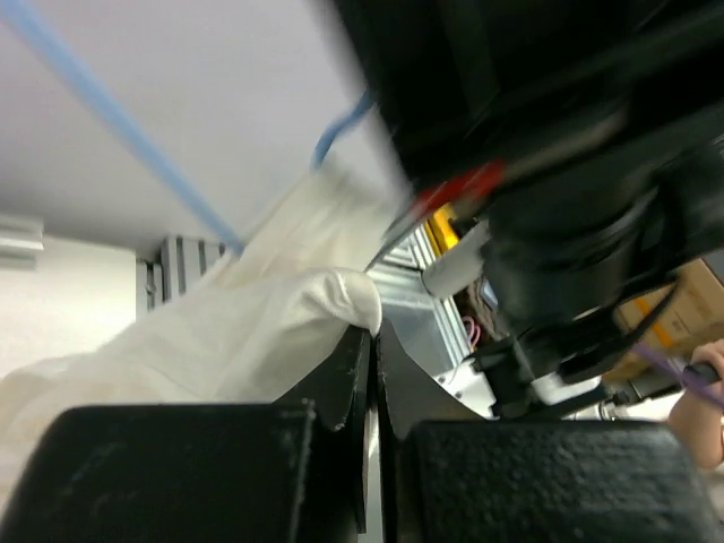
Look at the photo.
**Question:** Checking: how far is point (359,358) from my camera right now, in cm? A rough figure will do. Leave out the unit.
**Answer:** 11

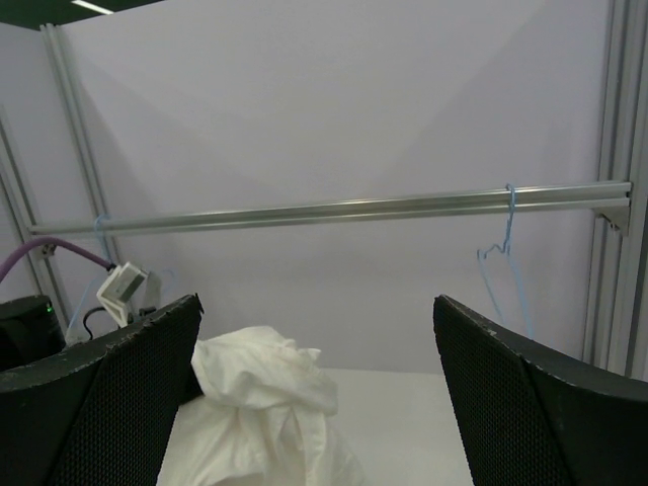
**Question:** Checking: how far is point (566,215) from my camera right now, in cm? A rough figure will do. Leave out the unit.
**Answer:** 81

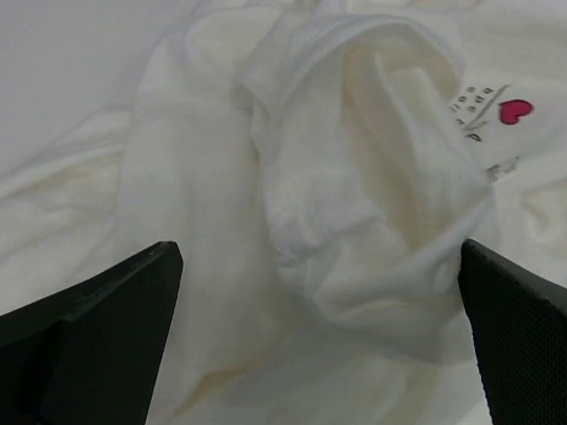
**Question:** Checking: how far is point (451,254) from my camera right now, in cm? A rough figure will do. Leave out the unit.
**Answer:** 13

